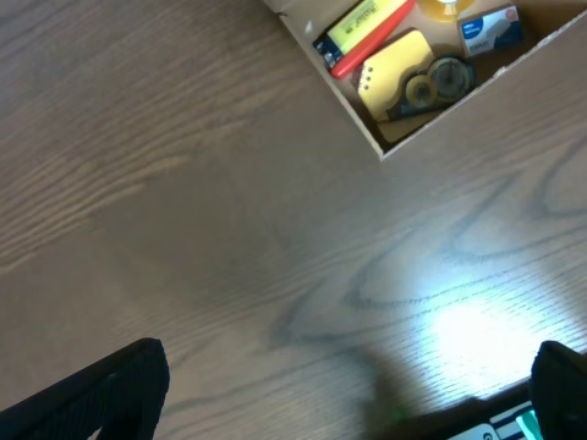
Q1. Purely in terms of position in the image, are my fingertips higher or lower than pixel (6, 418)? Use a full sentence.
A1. The fingertips are higher in the image.

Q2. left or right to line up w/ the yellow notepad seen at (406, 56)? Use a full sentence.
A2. For alignment with the yellow notepad seen at (406, 56), the direction of travel is right.

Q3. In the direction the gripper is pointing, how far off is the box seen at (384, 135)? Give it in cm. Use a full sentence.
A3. Depth-wise, along the approach, the box seen at (384, 135) lies in front of the fingers by 31.6 centimetres.

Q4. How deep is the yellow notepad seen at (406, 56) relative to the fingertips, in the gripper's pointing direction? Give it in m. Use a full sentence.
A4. Ignoring sideways offset, the yellow notepad seen at (406, 56) is ahead of the fingertips along the approach axis by 0.333 metres.

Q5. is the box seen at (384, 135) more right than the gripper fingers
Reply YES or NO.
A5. YES.

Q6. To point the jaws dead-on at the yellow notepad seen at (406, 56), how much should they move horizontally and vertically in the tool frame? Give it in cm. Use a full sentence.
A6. It's 5.8 centimetres to the right and 4.7 centimetres up in the gripper's frame.

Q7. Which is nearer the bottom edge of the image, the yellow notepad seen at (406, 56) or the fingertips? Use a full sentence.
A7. The fingertips are nearer the bottom of the image than the yellow notepad seen at (406, 56).

